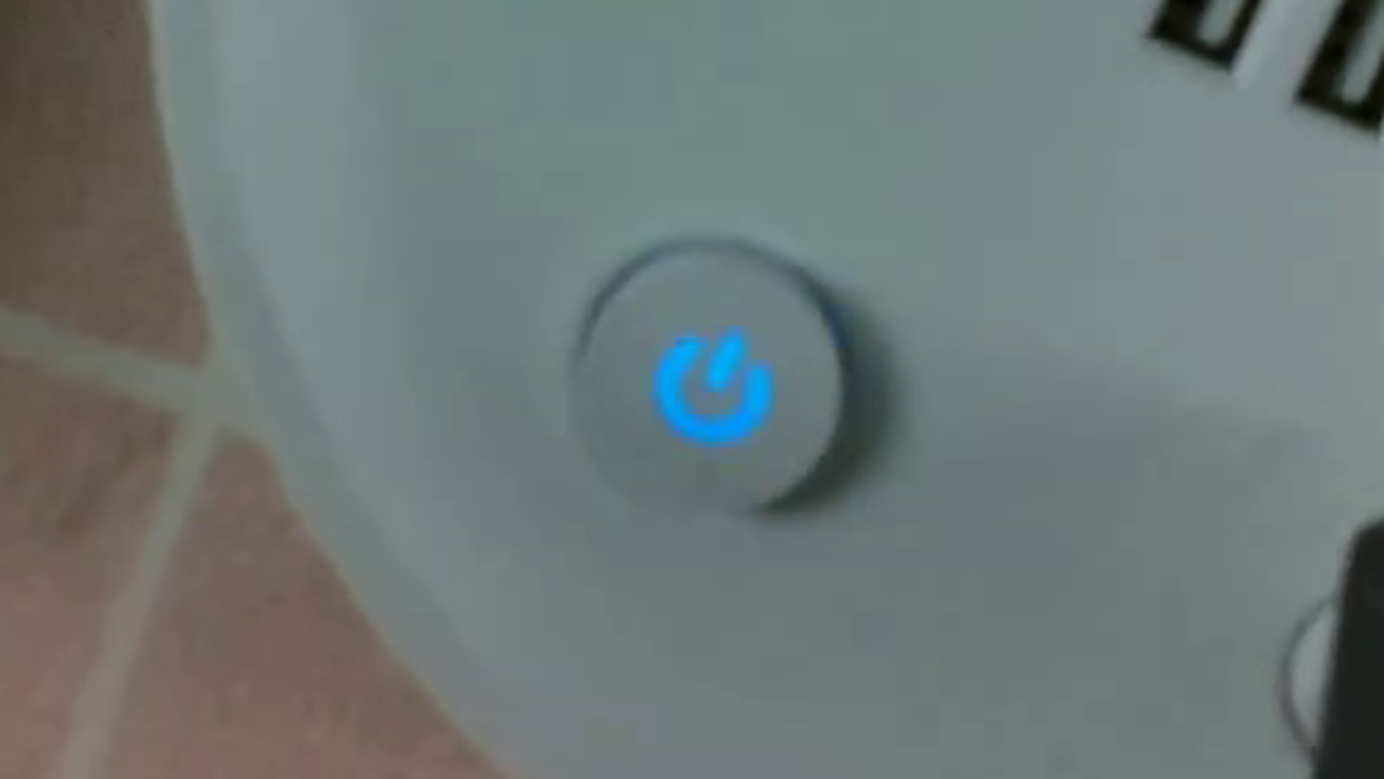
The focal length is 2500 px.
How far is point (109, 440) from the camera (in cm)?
18.0
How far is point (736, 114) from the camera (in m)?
0.142
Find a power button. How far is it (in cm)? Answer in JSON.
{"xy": [708, 343], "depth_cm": 14.2}
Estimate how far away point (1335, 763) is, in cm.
11.0
